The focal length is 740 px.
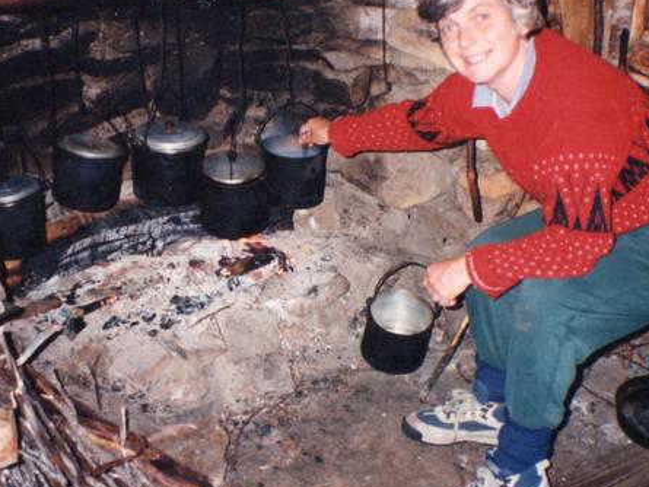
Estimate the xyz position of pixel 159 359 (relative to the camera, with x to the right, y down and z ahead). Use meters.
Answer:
(-0.72, 0.51, 3.20)

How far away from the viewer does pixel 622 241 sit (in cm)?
261

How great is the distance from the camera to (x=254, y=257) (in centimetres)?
358

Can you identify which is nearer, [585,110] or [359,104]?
[585,110]

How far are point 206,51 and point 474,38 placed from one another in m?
1.60

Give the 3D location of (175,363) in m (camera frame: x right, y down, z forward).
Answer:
(-0.65, 0.53, 3.20)

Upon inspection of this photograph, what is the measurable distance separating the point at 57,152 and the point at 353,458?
176 cm

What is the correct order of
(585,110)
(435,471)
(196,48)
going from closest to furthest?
(585,110)
(435,471)
(196,48)

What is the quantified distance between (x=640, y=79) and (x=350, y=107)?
4.51ft

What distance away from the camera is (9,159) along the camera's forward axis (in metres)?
3.21

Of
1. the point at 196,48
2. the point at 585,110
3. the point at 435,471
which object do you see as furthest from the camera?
the point at 196,48

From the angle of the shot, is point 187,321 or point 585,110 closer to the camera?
point 585,110

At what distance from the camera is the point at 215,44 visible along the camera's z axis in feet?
11.8

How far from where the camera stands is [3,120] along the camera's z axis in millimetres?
3114

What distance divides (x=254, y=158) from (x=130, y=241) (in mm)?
754

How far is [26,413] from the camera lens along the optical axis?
216 cm

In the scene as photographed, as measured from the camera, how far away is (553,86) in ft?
7.71

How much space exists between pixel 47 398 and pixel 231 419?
89 centimetres

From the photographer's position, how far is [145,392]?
3189 mm

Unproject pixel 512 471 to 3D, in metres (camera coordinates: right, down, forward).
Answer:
(0.68, 0.83, 2.69)

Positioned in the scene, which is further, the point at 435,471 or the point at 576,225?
the point at 435,471

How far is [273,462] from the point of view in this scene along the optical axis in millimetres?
2940

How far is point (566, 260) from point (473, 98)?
74cm
